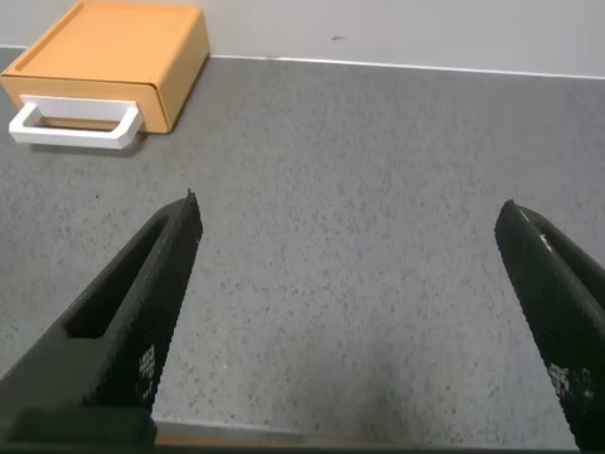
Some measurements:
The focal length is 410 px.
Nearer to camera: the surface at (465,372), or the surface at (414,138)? the surface at (465,372)
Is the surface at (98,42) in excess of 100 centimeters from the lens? no
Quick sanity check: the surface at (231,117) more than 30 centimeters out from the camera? yes
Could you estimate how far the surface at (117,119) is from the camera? around 52.8 centimeters
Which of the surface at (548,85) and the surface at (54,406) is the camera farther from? the surface at (548,85)
